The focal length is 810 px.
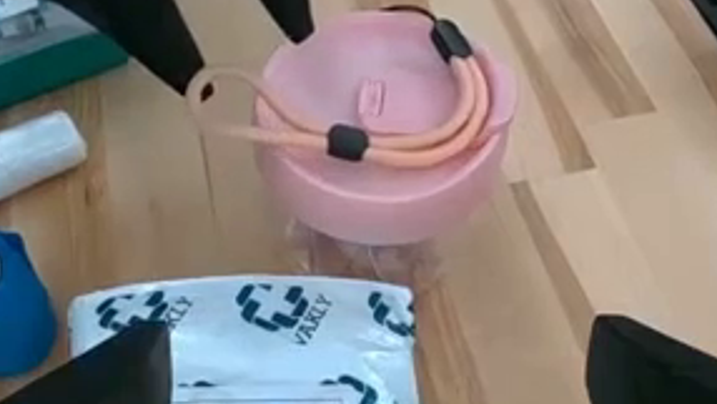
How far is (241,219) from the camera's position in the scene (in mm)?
355

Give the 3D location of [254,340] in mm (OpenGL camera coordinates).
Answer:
(-35, -46, -271)

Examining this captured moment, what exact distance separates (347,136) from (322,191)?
20 mm

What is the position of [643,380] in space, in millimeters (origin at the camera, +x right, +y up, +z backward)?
(32, -20, -93)

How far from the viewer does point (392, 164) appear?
26.8cm

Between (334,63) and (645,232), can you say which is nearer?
(334,63)

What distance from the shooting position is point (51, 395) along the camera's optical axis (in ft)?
0.26

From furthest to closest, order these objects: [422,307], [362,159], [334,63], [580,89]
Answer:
1. [580,89]
2. [422,307]
3. [334,63]
4. [362,159]

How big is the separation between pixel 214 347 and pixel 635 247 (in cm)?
19.3

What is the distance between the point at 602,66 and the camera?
42.1 centimetres

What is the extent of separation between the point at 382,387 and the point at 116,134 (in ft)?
0.62

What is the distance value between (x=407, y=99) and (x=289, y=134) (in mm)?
45

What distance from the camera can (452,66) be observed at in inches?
11.35

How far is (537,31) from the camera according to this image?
0.43m

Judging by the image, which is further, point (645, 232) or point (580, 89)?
point (580, 89)

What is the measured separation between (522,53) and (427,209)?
184 mm

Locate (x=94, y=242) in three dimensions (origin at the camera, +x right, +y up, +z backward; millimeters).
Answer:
(-114, -17, -344)

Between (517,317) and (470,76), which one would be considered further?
(517,317)

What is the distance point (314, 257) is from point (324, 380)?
78 millimetres

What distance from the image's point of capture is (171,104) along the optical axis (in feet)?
1.28

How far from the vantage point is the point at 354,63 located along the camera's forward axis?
297mm

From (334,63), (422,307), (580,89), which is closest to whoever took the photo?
(334,63)

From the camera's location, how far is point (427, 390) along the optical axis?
0.32 meters
